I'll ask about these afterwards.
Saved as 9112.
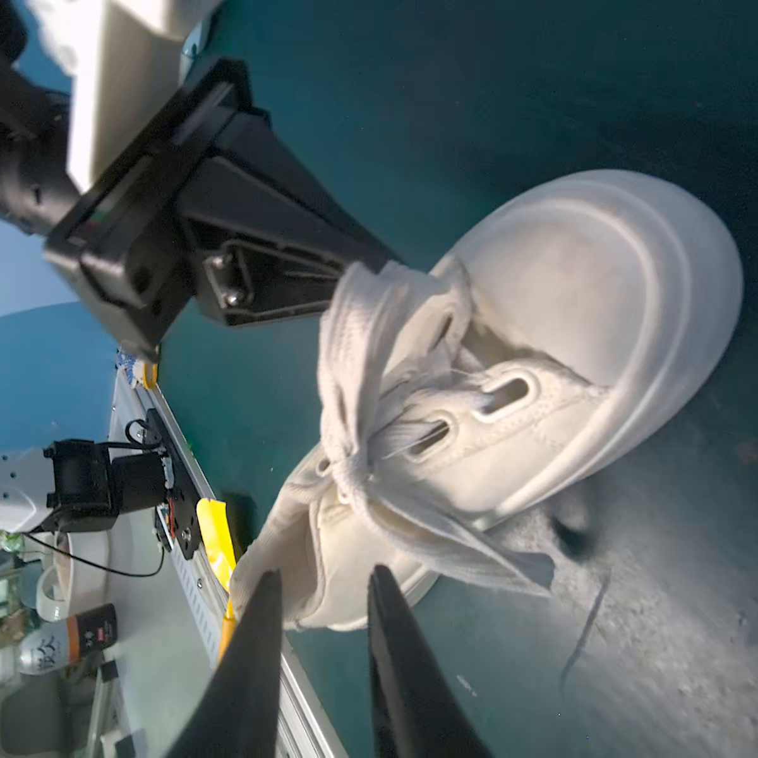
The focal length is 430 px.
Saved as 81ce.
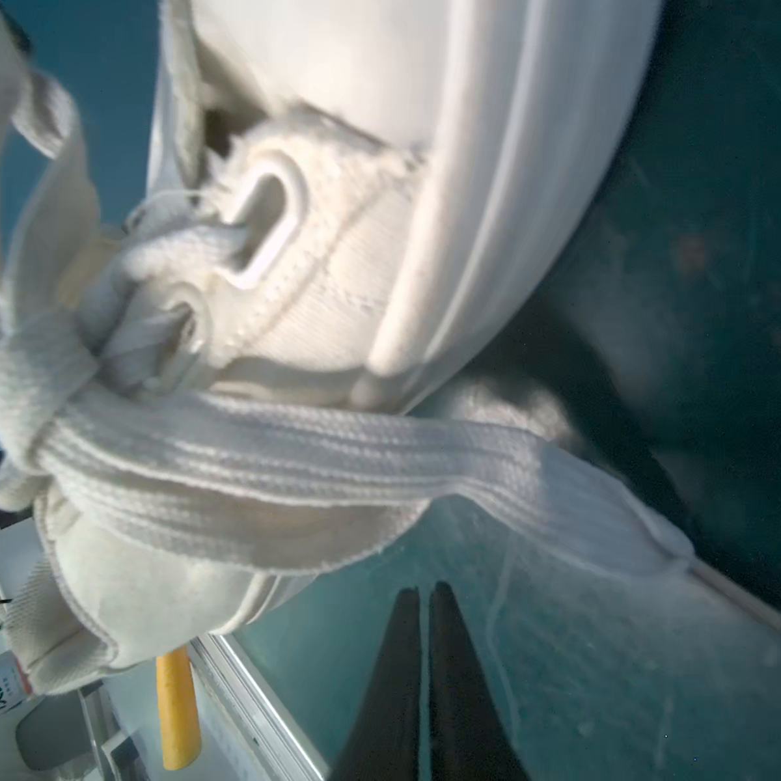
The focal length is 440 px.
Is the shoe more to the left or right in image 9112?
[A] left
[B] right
[B] right

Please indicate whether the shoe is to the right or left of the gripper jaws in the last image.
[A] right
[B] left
[B] left

